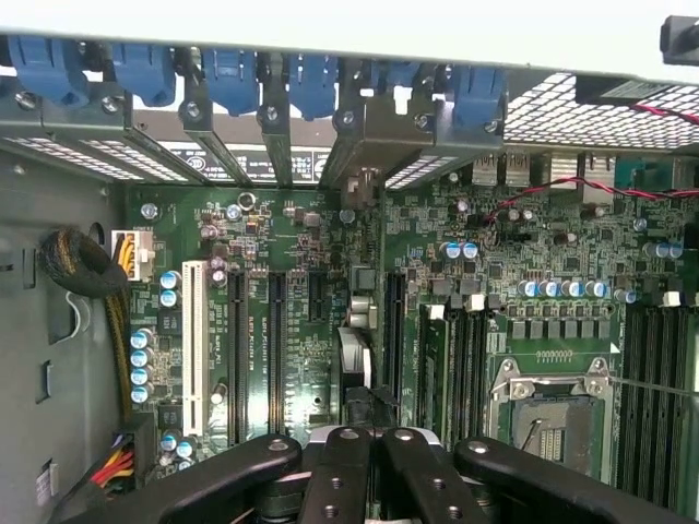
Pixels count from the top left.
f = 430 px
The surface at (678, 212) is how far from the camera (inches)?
9.8 inches

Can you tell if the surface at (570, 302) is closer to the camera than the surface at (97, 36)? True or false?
false

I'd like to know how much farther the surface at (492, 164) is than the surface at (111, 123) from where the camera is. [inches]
4.2 inches

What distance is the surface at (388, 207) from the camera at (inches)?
9.0 inches

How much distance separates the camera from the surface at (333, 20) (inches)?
2.9 inches

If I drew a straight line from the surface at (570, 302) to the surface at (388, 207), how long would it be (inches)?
4.7 inches

